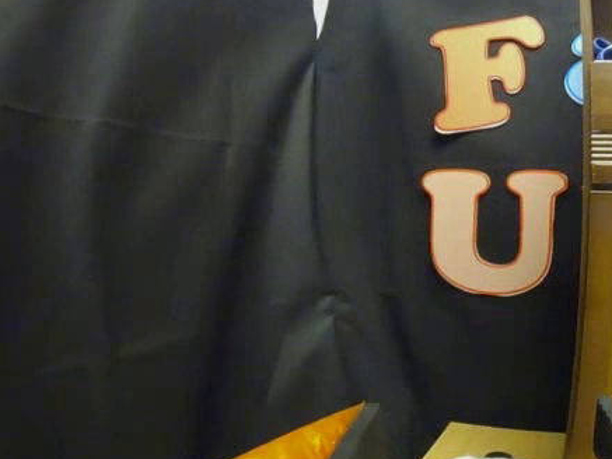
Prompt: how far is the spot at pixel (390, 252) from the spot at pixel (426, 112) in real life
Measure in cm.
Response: 40.1 cm

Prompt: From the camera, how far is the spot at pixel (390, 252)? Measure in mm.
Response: 1094 mm

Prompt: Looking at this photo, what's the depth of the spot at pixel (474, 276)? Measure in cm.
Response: 95.3 cm

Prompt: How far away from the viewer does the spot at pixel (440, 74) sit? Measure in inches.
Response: 39.3 in

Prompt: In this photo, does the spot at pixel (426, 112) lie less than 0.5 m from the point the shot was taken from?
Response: No

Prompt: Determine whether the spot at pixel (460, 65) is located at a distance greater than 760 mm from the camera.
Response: Yes

